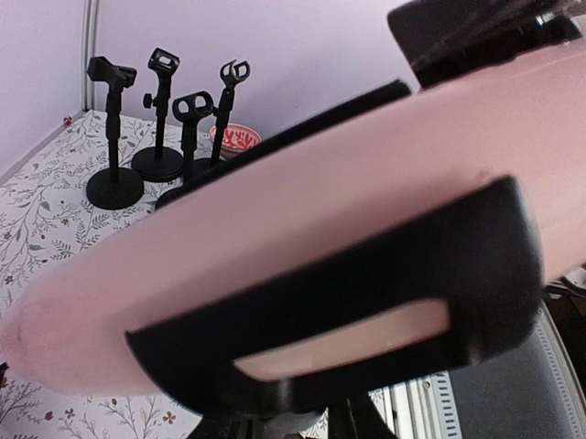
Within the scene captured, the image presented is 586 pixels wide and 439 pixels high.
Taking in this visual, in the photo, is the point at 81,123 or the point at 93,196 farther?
the point at 81,123

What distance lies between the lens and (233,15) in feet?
1.980

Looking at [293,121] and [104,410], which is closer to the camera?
[104,410]

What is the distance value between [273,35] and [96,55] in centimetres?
47.7

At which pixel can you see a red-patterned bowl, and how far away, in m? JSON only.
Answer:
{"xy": [237, 138], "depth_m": 0.699}

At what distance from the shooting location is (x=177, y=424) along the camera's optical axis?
0.889 feet

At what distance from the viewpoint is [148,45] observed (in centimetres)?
64.3

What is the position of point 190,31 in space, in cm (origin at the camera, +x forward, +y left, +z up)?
(62.6, 23.4, 43.5)

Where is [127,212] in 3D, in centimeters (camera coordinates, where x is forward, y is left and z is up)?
(47.7, 27.3, 0.5)

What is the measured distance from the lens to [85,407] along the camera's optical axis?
0.245 meters

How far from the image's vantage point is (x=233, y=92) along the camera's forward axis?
19.69 inches

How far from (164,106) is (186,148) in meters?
0.140

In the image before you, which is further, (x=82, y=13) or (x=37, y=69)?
(x=82, y=13)

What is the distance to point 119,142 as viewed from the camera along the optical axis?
616mm

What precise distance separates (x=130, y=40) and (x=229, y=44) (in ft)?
0.862

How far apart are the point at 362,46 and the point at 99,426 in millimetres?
825

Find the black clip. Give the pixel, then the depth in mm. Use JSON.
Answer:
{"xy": [494, 265], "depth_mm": 41}

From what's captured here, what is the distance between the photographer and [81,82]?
660mm

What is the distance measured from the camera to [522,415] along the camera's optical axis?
36.1 centimetres
